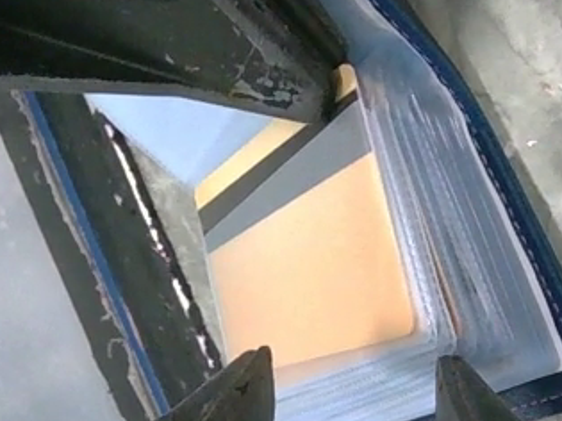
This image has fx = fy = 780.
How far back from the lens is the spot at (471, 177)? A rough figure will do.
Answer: About 15 centimeters.
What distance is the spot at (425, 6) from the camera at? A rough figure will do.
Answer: About 16 centimeters.
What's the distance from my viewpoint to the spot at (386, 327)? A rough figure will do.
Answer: About 15 centimeters.
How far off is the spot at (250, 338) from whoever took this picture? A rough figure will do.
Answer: About 19 centimeters.
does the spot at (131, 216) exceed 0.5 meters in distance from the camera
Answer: No.
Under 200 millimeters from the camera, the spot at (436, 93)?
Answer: Yes.
